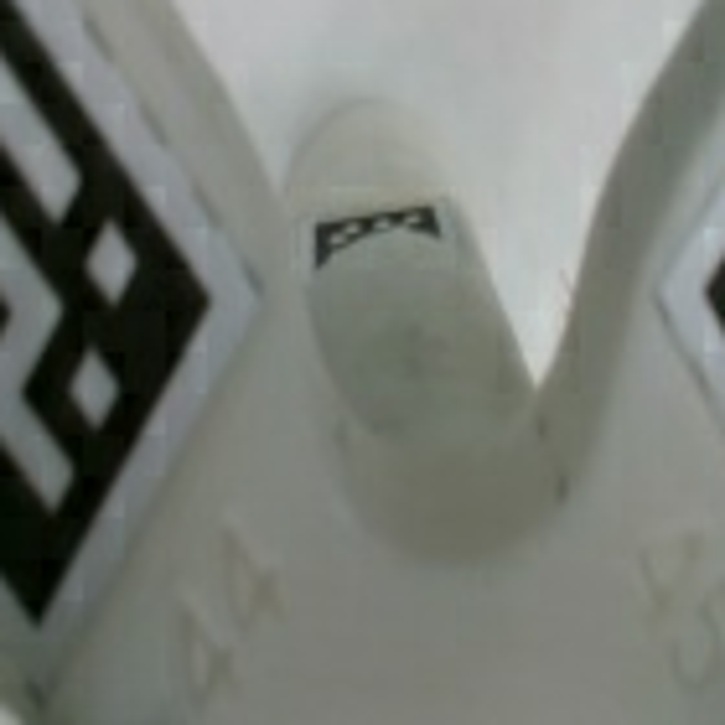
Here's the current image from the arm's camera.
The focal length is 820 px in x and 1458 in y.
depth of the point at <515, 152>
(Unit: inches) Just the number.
6.7

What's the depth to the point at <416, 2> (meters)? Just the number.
0.162

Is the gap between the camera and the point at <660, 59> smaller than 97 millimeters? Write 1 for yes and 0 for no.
0

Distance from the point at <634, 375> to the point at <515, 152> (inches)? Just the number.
4.4

